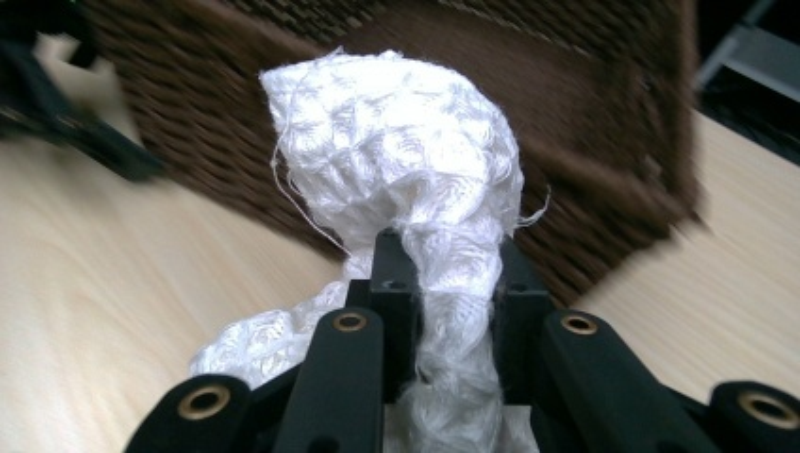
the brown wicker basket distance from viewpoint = 391 mm
